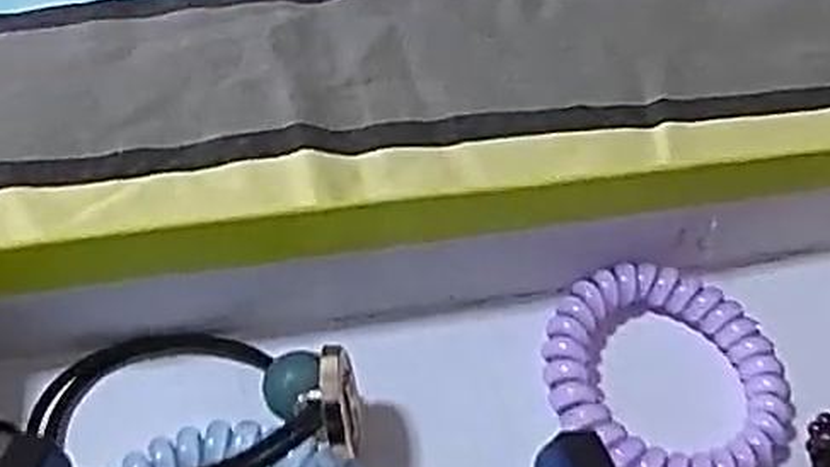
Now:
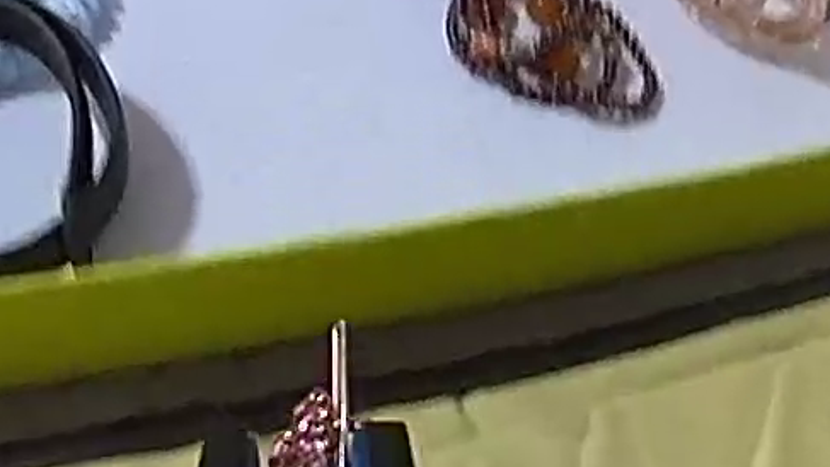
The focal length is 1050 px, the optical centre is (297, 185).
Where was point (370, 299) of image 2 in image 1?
out of view
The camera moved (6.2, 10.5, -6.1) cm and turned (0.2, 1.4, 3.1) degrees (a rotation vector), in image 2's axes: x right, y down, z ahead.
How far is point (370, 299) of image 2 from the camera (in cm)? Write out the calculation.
In image 1: out of view, so can't triangulate
Depth: about 17.5 cm
